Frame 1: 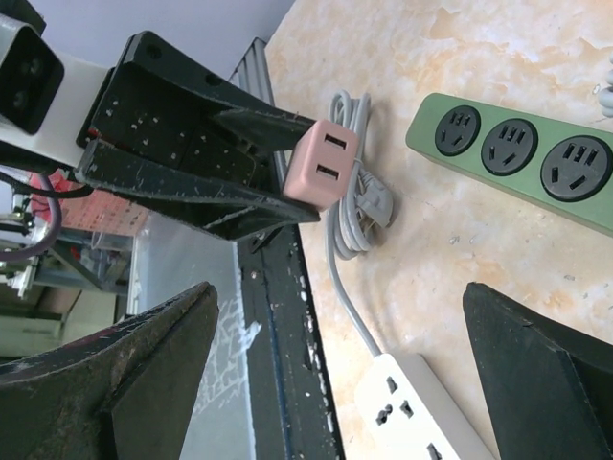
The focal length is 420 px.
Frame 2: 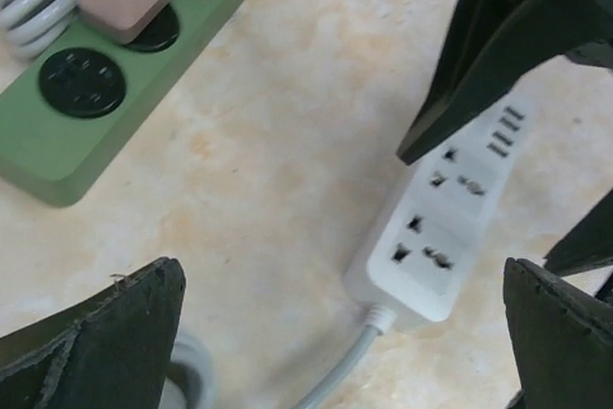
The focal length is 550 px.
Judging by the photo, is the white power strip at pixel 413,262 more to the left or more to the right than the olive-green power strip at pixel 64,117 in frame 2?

right

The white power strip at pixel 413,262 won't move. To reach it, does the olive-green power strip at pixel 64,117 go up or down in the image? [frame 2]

down

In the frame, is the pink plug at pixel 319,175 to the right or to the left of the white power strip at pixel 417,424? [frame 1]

left

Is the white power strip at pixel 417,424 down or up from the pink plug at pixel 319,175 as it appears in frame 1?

down

